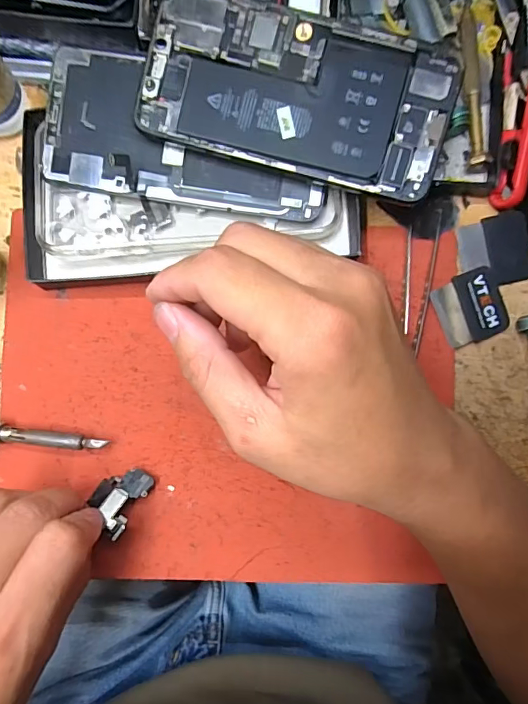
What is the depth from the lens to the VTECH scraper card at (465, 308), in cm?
26.6
